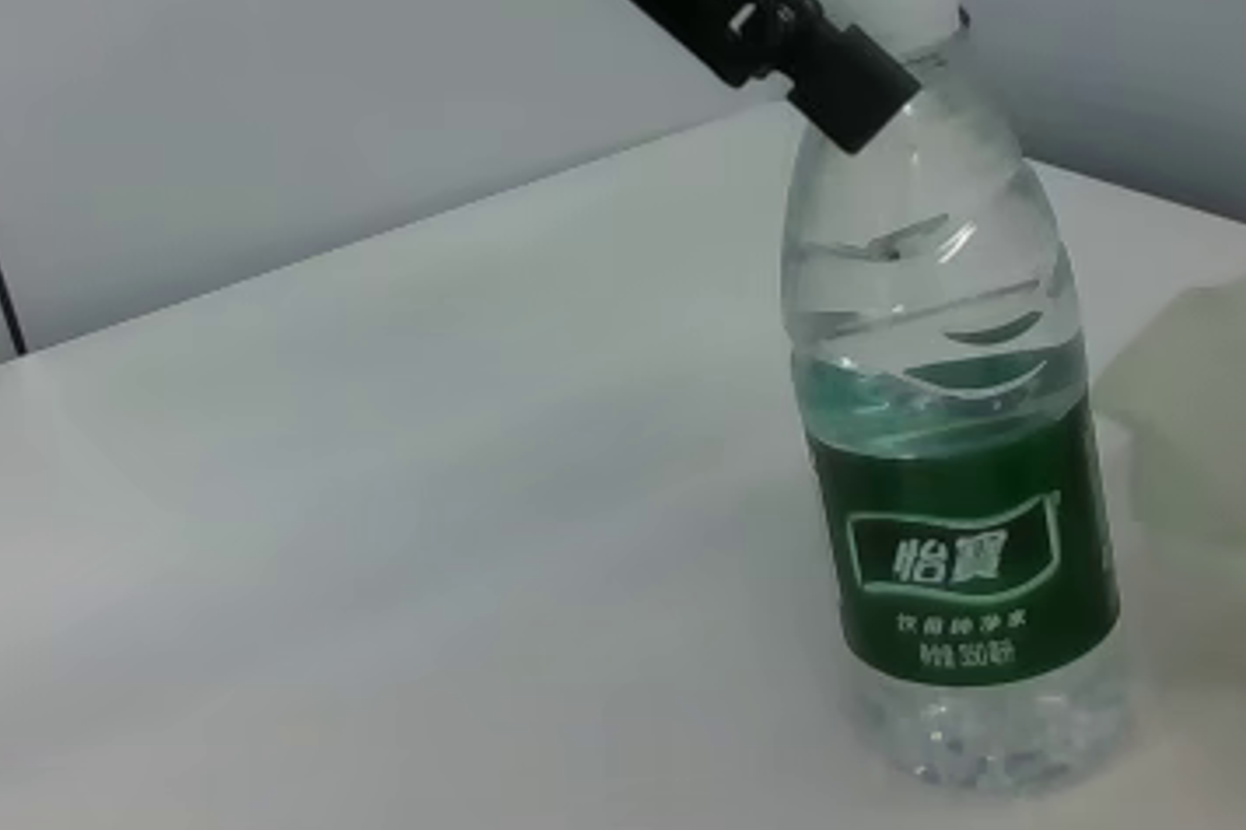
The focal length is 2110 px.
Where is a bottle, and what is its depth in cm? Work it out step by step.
Pixel: (925, 260)
Endpoints: (796, 388), (1084, 347)
Size in the image = √((1084 − 796)² + (388 − 347)²) = 291 px
Physical size ≈ 5.8 cm
Depth = focal length × physical size / size in the image = 2110 × 5.8 / 291 = 42.1 cm
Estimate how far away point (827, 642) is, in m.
0.519
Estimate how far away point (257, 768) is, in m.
0.521
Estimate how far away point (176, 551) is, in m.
0.647
